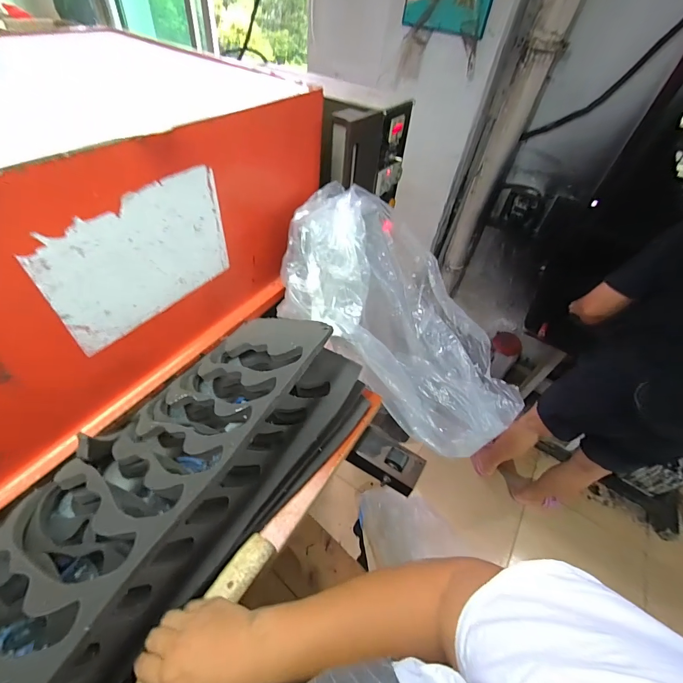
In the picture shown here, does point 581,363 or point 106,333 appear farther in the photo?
point 581,363

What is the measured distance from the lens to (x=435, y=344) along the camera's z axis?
0.835 m

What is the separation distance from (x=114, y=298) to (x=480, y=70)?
1.293 metres

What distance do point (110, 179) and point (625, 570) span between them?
2218mm

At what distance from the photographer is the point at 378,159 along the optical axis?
0.734 meters

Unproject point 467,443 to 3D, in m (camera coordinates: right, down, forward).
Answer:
(0.234, 0.189, 0.644)

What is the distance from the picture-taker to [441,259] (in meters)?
1.752

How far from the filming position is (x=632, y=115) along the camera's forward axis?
3.548 feet

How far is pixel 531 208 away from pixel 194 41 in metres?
2.182

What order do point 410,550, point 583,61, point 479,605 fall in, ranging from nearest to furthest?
point 479,605, point 583,61, point 410,550

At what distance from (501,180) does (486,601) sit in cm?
155.2

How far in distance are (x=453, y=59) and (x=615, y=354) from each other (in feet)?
3.453

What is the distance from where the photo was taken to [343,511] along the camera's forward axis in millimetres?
1470

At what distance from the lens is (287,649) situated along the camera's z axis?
30.4 centimetres

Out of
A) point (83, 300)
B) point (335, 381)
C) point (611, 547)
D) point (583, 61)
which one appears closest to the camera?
point (83, 300)

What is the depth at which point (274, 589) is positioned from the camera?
1122mm

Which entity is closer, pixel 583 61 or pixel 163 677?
pixel 163 677

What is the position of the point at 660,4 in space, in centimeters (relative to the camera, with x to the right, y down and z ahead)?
(82.2, -86.8, 89.7)

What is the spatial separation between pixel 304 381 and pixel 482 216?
136.7cm

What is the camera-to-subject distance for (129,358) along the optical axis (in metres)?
0.524

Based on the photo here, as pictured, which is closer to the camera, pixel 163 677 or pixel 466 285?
pixel 163 677

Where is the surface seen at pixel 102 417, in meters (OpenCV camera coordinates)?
(-0.340, 0.108, 0.496)

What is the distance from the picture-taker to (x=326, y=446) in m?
0.568
